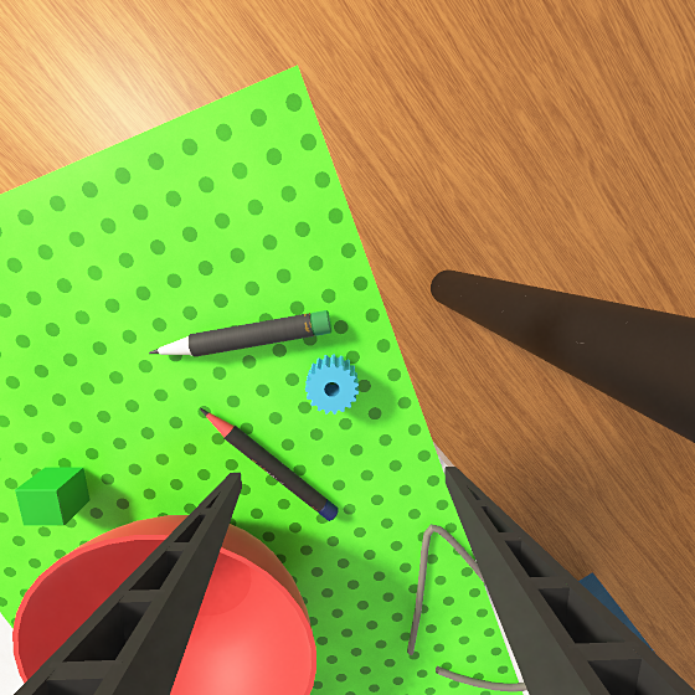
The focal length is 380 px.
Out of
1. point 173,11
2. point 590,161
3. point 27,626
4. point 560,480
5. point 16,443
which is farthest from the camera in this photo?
point 560,480

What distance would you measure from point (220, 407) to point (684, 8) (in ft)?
4.33

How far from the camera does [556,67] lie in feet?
2.93

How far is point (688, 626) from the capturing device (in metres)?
1.32

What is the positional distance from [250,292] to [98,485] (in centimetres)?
16.9

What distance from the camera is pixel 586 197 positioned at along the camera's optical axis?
96.5cm

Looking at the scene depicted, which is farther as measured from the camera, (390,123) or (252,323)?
(390,123)

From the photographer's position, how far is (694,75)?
0.90 meters

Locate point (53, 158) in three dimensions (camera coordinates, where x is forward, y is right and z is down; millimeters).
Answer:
(922, -703, -454)

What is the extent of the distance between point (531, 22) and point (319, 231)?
3.369 feet

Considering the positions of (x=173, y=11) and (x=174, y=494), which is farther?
(x=173, y=11)

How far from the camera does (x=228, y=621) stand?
28.1cm

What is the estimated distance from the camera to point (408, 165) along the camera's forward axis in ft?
3.08

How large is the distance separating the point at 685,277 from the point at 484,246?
0.55m

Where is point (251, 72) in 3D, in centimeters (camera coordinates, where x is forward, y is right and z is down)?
(88.4, -22.1, -63.2)

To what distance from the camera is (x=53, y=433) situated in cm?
24.8

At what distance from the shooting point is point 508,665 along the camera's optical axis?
0.30m
